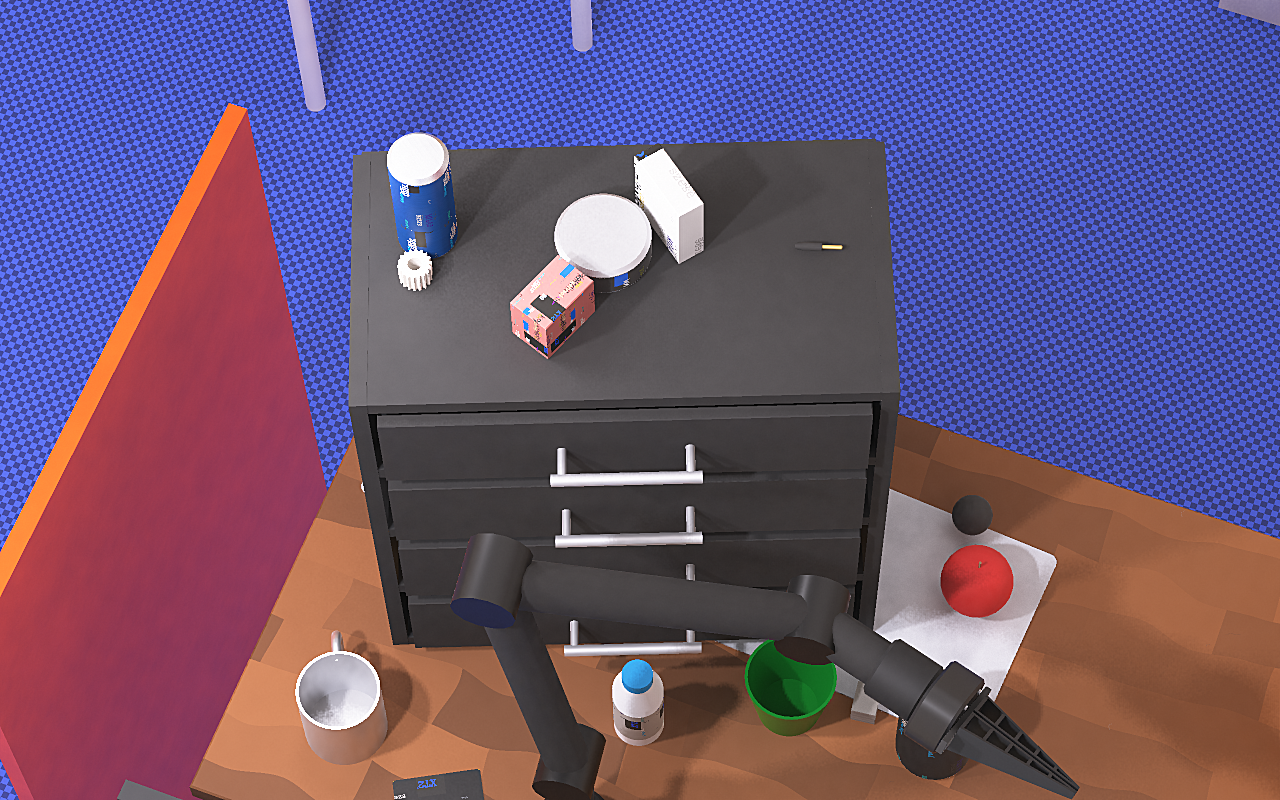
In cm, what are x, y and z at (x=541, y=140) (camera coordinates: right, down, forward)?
(-13.5, -35.6, 480.6)

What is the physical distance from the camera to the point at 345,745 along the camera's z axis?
11.059ft

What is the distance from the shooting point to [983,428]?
4593 mm

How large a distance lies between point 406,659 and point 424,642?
0.126ft

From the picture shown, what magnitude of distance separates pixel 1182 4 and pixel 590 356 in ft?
6.857

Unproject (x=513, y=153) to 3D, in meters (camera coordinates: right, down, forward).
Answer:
(-0.113, -0.220, 3.131)

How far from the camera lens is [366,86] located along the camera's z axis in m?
4.850

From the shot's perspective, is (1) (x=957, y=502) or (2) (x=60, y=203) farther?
(2) (x=60, y=203)

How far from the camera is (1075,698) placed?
3.438 m

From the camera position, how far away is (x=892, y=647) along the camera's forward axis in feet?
9.878

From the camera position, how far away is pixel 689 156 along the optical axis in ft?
10.261

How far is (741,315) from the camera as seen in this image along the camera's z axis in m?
3.052

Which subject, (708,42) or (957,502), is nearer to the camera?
(957,502)

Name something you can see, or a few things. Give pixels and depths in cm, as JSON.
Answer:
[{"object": "block", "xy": [863, 706], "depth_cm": 341.0}, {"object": "can", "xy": [422, 194], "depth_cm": 297.9}]

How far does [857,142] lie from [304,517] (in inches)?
53.18

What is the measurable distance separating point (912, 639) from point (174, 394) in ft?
2.646

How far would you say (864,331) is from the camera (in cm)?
304.3

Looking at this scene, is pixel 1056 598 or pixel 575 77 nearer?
pixel 1056 598
